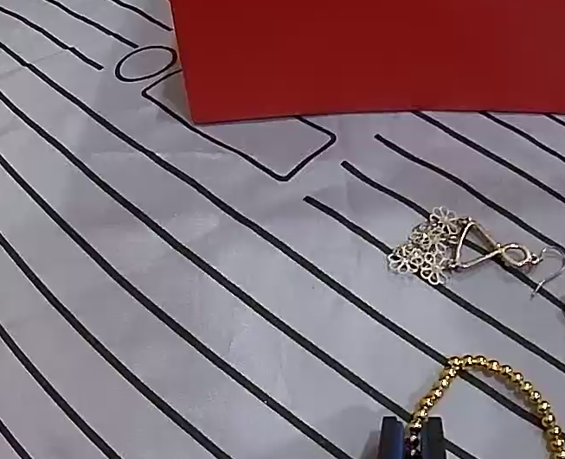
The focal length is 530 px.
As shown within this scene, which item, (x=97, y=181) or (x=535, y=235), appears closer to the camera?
(x=535, y=235)

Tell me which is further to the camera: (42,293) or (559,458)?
(42,293)

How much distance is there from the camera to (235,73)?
17.2 centimetres

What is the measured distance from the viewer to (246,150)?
179 millimetres

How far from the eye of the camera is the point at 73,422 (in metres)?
0.129

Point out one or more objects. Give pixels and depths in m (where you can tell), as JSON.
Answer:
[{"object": "gold bead bracelet", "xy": [545, 415]}, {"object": "striped bed sheet", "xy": [65, 294], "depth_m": 0.151}, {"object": "red box", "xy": [453, 43], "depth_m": 0.160}]

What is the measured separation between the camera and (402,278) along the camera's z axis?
0.147 m

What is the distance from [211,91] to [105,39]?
88 mm

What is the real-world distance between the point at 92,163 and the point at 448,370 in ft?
0.446

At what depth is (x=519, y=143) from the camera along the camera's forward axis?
6.96 inches

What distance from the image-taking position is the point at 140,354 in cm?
13.9

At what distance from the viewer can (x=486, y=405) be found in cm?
12.3

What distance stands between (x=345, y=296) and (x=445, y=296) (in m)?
0.028

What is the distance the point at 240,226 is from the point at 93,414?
69mm

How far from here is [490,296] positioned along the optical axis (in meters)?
0.142

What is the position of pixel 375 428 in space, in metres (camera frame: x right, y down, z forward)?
(0.022, 0.049, 0.123)

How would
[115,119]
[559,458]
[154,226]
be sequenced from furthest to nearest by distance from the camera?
[115,119], [154,226], [559,458]

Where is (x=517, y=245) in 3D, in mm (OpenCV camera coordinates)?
(71, 4, 151)
